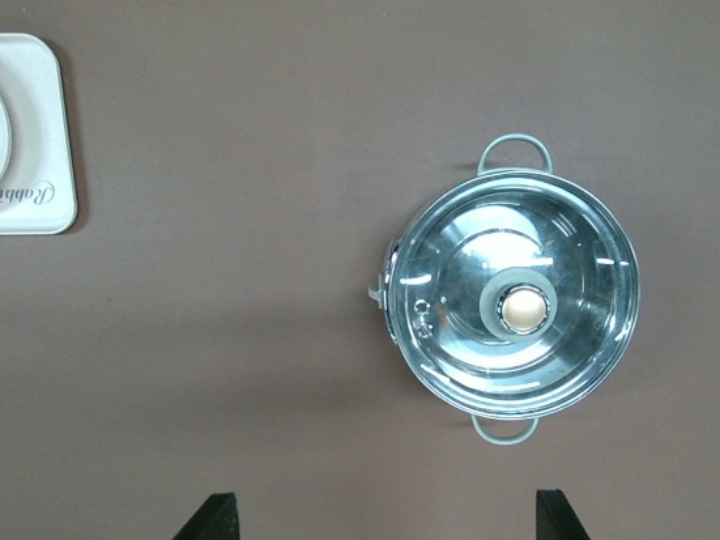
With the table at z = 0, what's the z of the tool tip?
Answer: 0.463 m
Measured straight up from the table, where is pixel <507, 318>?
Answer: 0.187 m
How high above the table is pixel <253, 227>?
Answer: 0.000 m
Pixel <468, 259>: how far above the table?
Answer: 0.040 m
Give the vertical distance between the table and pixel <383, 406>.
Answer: 0.000 m
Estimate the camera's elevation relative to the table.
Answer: 0.614 m
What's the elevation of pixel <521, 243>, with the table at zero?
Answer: 0.039 m
